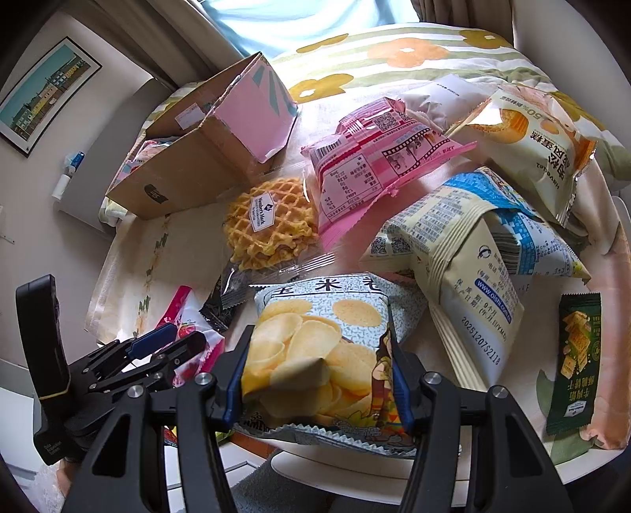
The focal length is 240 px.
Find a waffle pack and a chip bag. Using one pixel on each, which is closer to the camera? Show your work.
Waffle pack: at (270, 221), depth ≈ 18.6 cm
Chip bag: at (315, 339), depth ≈ 8.8 cm
Comparison: 8.8 < 18.6
Closer: chip bag
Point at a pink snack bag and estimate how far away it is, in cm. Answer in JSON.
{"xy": [374, 158], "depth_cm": 13.8}
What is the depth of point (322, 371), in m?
0.08
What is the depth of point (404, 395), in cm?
7.1
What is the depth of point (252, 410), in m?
0.08
